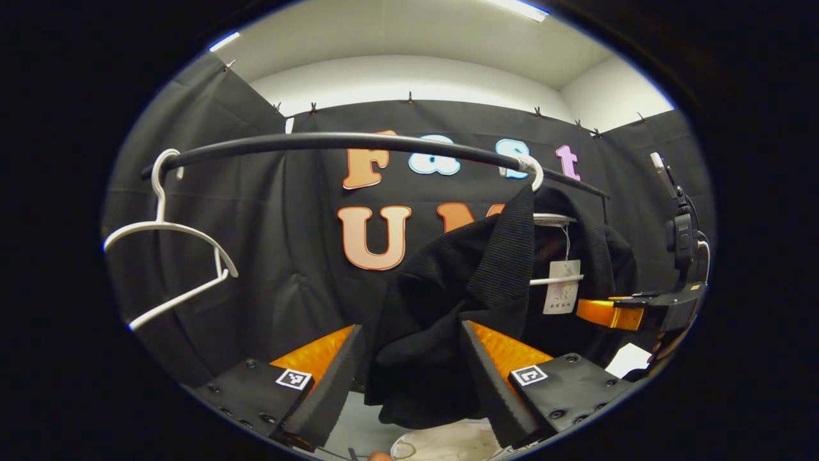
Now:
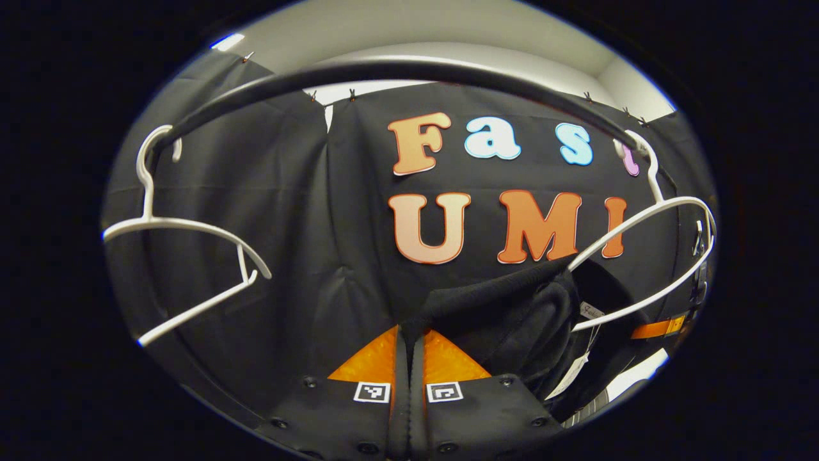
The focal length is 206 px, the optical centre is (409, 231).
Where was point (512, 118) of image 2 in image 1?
[455, 135]
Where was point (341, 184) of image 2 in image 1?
[295, 195]
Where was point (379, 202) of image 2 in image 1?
[329, 213]
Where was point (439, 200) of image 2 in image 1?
[383, 212]
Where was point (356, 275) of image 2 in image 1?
[308, 281]
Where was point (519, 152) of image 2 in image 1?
[458, 168]
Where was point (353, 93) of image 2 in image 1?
[314, 107]
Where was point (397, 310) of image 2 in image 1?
[348, 313]
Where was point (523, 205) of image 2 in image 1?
[458, 216]
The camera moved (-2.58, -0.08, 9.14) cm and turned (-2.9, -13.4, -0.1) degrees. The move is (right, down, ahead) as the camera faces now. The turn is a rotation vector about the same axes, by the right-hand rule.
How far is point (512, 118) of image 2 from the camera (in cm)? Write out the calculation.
In image 1: (455, 135)
Lens distortion: too large to triangulate
Estimated depth ≈ 71.3 cm
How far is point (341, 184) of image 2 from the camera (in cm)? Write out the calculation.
In image 1: (295, 195)
Lens distortion: too large to triangulate
Estimated depth ≈ 87.6 cm
